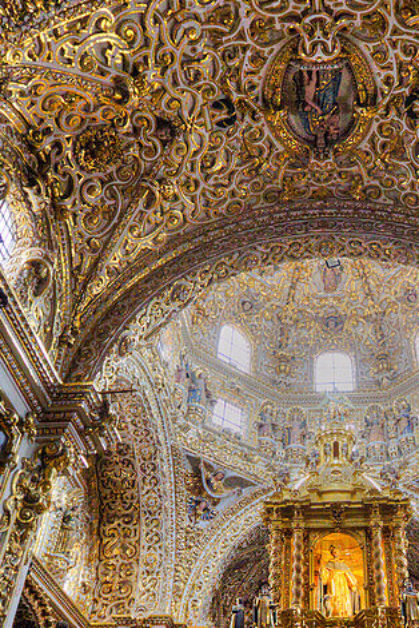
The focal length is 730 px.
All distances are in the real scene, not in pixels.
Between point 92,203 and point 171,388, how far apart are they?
827cm

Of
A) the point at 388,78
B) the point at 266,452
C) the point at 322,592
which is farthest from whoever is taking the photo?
the point at 266,452

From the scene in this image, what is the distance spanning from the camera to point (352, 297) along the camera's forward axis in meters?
22.7

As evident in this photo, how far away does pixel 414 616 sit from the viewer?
1585cm

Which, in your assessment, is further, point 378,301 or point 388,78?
point 378,301

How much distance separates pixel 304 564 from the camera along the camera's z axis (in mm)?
17002

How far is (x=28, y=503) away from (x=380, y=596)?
32.7 feet

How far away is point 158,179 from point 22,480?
478 cm

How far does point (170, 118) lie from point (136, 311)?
2.94 m

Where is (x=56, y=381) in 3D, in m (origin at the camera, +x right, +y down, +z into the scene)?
(-2.06, 0.96, 10.54)

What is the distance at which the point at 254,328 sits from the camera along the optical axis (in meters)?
22.8

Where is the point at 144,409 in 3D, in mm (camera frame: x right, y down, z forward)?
(-1461, 2285, 17591)

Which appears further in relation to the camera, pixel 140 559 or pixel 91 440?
pixel 140 559

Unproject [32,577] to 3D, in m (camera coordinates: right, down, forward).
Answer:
(-3.07, 4.70, 13.36)

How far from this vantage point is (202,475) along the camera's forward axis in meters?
19.0

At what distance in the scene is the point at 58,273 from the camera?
440 inches

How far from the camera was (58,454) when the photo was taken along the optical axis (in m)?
10.3

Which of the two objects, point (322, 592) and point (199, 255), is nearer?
point (199, 255)

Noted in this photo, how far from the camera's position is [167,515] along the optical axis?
1770 cm

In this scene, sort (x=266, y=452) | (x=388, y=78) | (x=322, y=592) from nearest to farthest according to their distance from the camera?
(x=388, y=78), (x=322, y=592), (x=266, y=452)

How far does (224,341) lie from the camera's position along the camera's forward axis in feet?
72.3

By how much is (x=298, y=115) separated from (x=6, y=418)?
238 inches

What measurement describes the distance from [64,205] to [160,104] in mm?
1996
